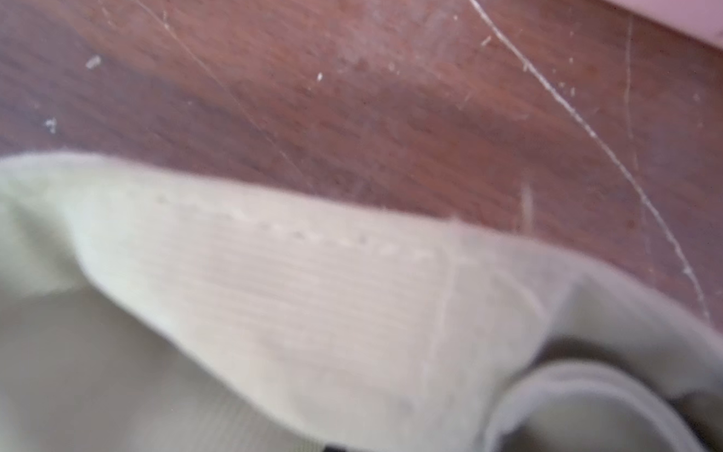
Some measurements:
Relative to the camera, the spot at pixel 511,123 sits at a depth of 10.9 centimetres.
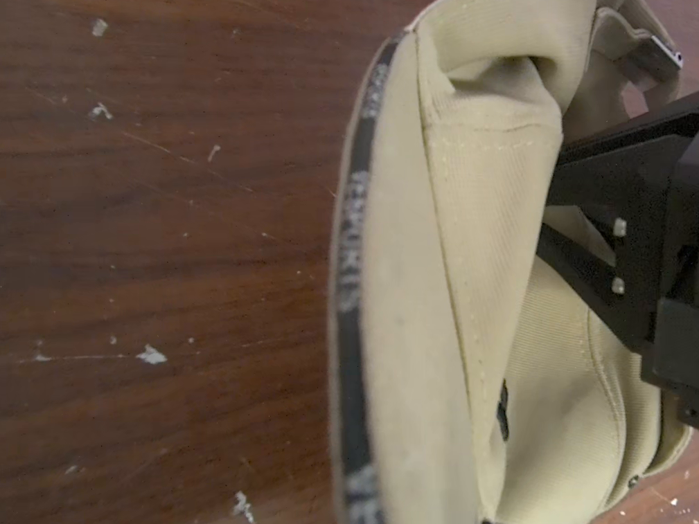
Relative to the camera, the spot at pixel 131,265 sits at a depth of 14.9 centimetres.
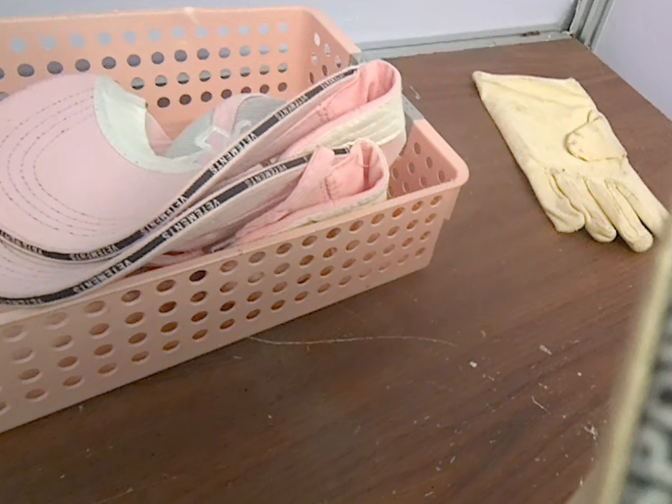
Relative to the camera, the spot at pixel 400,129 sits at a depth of 38.9 centimetres.
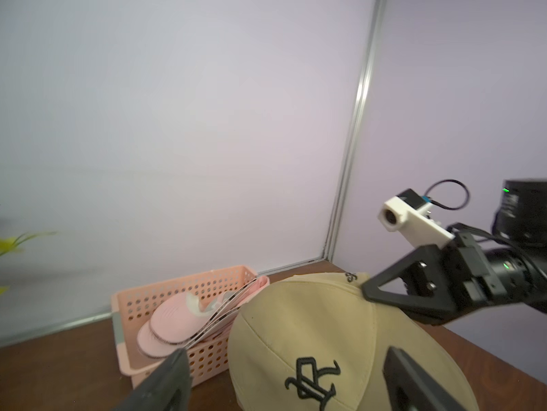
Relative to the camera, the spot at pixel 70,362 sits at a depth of 39.1 centimetres.
